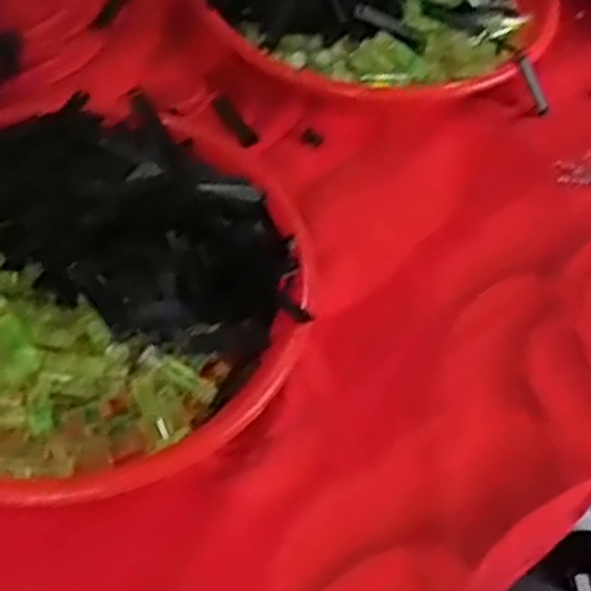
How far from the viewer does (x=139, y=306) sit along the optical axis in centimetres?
42.0

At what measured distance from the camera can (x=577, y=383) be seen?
1.495 feet

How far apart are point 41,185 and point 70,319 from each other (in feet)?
0.228

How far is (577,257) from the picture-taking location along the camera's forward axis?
506 millimetres

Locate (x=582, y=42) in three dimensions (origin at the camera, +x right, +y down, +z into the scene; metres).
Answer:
(0.209, -0.183, 0.651)

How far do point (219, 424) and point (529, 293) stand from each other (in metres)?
0.198

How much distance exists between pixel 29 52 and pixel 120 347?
0.979ft

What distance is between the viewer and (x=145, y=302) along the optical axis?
1.382 ft

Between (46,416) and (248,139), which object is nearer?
(46,416)

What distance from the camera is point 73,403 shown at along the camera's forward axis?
1.362 ft

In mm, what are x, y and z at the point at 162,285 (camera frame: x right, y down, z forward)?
(-65, -5, 426)

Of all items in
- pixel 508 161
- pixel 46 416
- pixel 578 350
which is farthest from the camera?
pixel 508 161

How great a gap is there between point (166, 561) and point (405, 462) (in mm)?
125

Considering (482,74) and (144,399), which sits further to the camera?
(482,74)

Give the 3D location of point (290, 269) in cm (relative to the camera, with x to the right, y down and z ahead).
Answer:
(-0.3, -1.3, 44.7)

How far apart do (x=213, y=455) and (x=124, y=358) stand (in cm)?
6.3

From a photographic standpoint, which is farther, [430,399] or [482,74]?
[482,74]

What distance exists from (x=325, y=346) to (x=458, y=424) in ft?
0.256

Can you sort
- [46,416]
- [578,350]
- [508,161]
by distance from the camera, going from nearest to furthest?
[46,416] < [578,350] < [508,161]

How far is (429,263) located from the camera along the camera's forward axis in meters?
0.501

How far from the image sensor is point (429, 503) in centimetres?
40.2

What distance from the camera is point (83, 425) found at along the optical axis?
0.409 metres

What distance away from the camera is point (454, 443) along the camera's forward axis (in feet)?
1.389
